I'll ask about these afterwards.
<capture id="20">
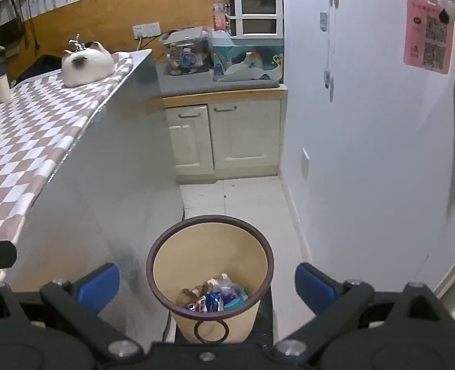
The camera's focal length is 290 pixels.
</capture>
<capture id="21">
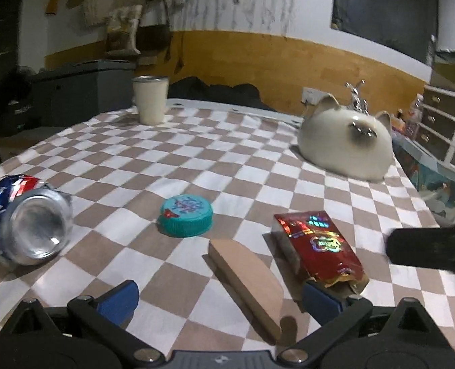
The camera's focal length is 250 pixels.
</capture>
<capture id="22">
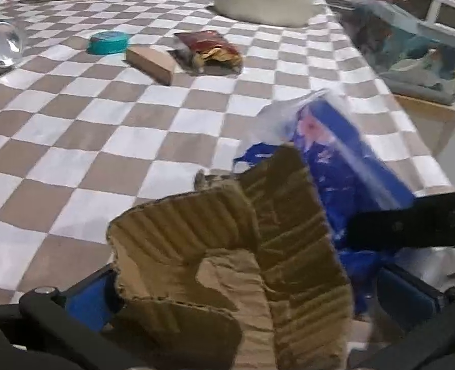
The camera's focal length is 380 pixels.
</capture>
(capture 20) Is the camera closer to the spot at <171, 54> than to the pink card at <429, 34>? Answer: no
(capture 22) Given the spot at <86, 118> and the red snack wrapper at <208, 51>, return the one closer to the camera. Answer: the spot at <86, 118>
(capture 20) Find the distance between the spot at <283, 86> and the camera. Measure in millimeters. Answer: 1267 mm
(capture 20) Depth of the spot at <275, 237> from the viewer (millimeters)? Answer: 1246 mm
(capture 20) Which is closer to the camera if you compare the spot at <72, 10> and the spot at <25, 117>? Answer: the spot at <25, 117>
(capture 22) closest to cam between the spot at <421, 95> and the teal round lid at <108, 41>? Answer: the teal round lid at <108, 41>
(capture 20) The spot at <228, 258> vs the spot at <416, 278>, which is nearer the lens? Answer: the spot at <416, 278>
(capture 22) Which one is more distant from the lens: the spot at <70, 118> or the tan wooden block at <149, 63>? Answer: the tan wooden block at <149, 63>
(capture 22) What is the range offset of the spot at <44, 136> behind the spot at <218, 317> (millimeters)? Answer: 150 mm
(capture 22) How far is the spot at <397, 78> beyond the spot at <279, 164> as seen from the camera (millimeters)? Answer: 953 mm
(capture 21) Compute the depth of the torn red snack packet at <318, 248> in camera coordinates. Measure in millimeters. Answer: 175 mm
